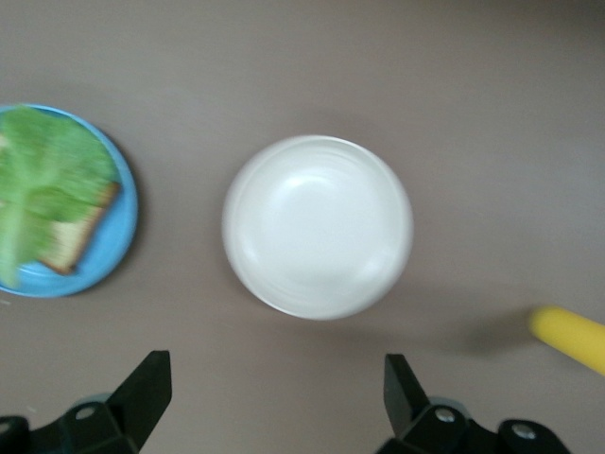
Aligning the claw with the blue plate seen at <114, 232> in the tool frame takes 7.6 in left and 1.1 in up.
Right now, the lettuce is 12.7 in from the gripper tips.
The straight-line distance between the gripper tips and the bread slice seen at <72, 235> is 12.5 in.
The blue plate lies ahead of the gripper tips, along the gripper axis, by 9.3 in.
